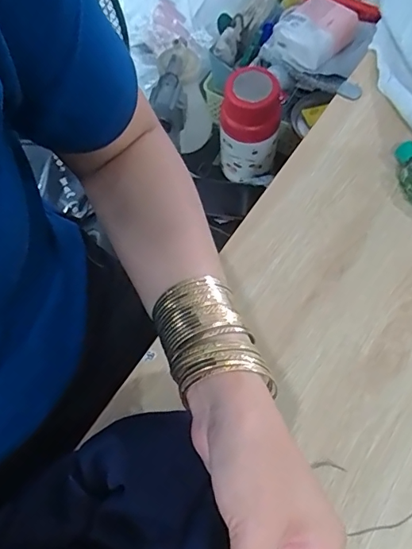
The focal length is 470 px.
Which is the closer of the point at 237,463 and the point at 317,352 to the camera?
the point at 237,463

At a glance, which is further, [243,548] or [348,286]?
[348,286]

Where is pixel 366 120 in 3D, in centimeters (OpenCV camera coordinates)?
(16.3, -15.6, 48.3)

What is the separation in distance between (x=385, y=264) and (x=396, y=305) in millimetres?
41

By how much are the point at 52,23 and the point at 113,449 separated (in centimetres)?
23.4

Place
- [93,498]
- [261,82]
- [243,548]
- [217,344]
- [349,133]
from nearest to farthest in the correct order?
1. [243,548]
2. [217,344]
3. [93,498]
4. [349,133]
5. [261,82]

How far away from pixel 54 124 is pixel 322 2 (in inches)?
29.20

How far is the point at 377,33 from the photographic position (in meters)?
0.55

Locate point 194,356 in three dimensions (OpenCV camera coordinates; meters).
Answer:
(-0.006, 0.044, 0.249)

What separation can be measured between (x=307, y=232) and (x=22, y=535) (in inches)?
12.58

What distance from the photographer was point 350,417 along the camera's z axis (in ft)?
1.14

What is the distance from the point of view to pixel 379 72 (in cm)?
50.9

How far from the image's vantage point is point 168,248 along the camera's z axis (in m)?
0.29

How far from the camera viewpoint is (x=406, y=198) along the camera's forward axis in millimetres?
432

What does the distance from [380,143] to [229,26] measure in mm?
492

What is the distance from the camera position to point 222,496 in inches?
8.05

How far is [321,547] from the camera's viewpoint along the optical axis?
7.93 inches

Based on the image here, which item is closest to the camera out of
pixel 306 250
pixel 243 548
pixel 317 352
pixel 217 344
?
pixel 243 548

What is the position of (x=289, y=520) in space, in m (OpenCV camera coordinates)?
(0.036, 0.107, 0.198)

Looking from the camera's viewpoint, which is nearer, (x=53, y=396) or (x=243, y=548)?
(x=243, y=548)

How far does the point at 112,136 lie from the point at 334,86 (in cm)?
62.1

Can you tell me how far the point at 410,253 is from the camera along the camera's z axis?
0.41 m

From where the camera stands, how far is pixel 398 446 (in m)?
0.34
